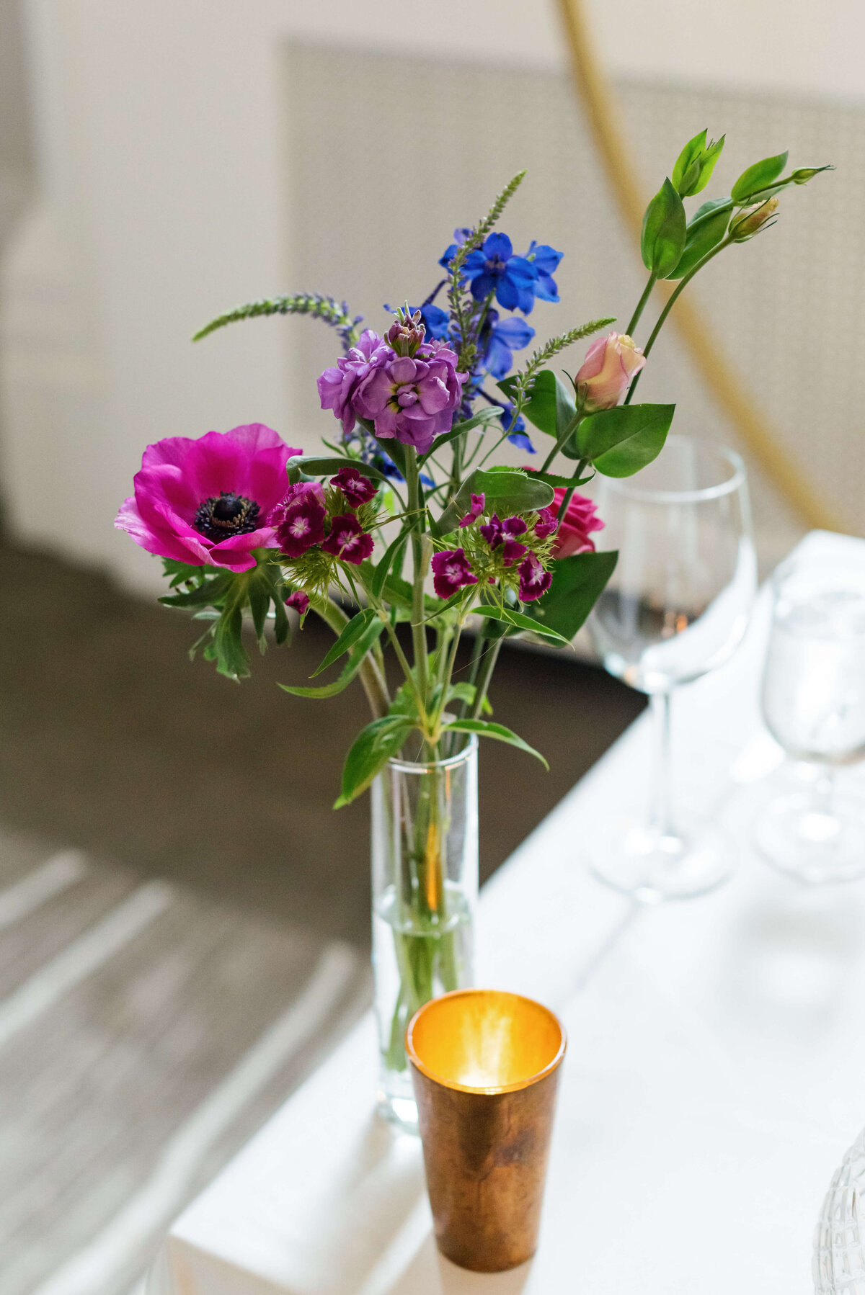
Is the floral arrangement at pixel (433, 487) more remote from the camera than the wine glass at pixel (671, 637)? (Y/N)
N.

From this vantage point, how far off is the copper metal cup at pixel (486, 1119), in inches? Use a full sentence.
Looking through the camera, the copper metal cup at pixel (486, 1119) is about 28.5 inches away.

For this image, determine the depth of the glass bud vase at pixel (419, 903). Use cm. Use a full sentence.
The glass bud vase at pixel (419, 903) has a depth from the camera of 80.8 centimetres.

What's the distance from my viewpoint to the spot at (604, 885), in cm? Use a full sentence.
In camera coordinates, the spot at (604, 885) has a depth of 100.6 centimetres.

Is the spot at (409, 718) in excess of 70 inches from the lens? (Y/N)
N.

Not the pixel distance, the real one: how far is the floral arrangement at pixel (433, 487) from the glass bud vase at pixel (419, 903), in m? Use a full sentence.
Going straight from the floral arrangement at pixel (433, 487) to the glass bud vase at pixel (419, 903) covers 0.174 metres.

